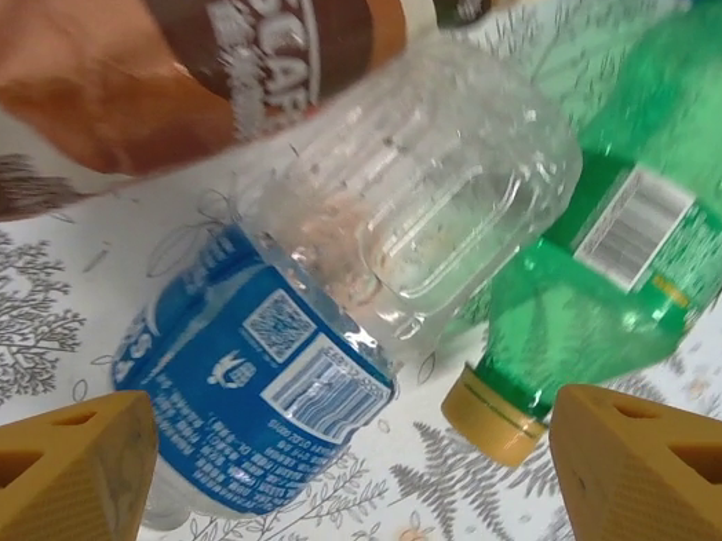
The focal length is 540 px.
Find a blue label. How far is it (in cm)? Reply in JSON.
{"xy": [261, 393], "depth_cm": 11.6}
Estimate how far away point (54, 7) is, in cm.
9.5
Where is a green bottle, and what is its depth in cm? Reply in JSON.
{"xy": [686, 145], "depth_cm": 15.0}
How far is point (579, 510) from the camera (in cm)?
8.4
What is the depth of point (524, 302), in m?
0.16
